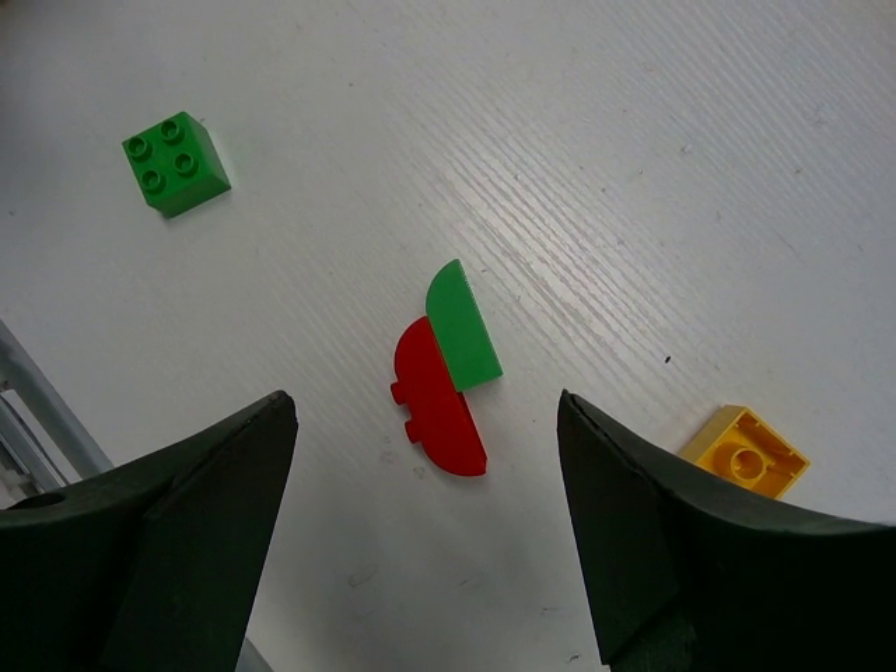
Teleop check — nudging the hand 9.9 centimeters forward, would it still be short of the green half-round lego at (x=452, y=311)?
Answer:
No.
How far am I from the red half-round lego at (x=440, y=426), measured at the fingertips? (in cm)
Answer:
5.8 centimeters.
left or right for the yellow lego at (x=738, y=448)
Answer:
Right.
